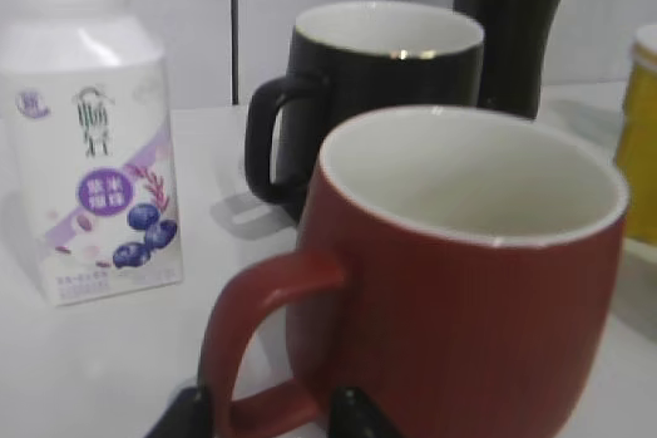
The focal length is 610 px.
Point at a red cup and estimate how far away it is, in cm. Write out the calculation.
Pixel: (458, 274)
Edge pixels: (257, 263), (607, 315)
Span in pixels = sqrt((607 - 257)^2 + (315 - 263)^2) = 354 px
True span ≈ 8.7 cm
Depth = focal length * true span / span in pixels = 610 * 8.7 / 354 = 15.0 cm
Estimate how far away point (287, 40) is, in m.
0.405
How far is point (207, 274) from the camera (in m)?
0.259
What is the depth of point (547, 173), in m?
0.180
